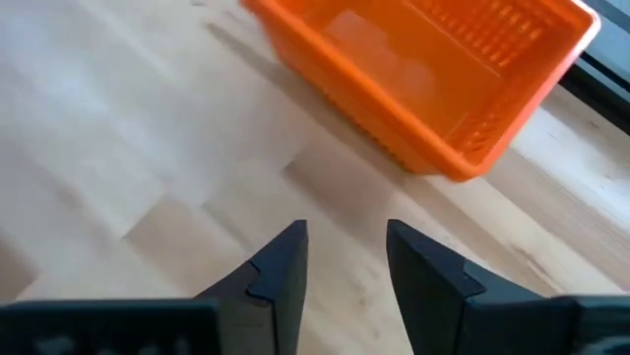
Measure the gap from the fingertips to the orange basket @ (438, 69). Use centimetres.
16.9 cm
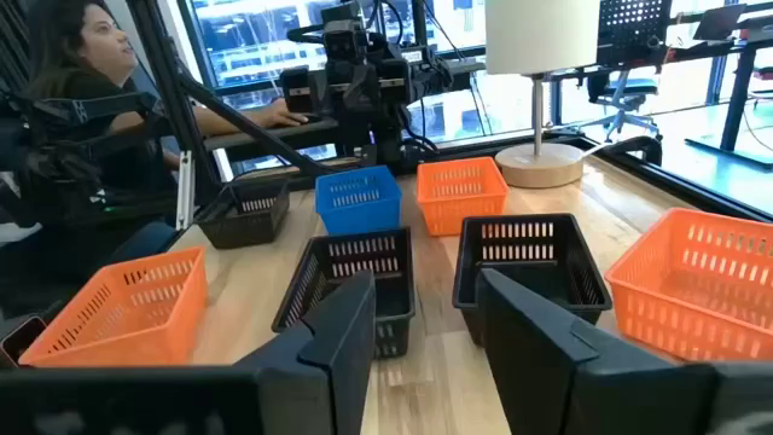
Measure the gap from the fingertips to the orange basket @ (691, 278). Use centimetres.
37.9 cm
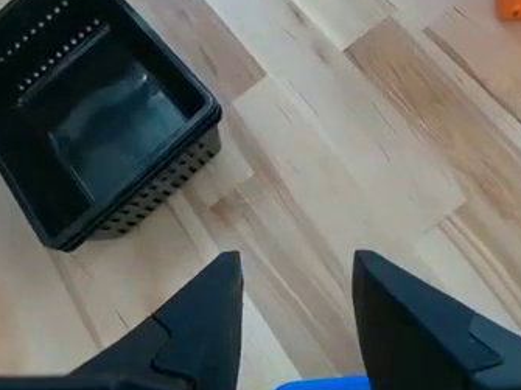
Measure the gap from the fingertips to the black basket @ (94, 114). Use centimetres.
27.8 cm
